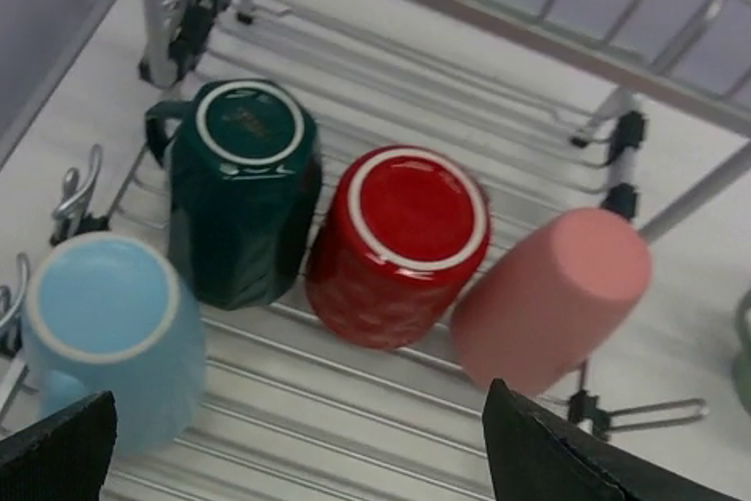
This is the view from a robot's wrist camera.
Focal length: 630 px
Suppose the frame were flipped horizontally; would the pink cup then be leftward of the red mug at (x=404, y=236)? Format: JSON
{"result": "yes"}

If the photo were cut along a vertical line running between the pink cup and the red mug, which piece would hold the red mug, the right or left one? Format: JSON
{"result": "left"}

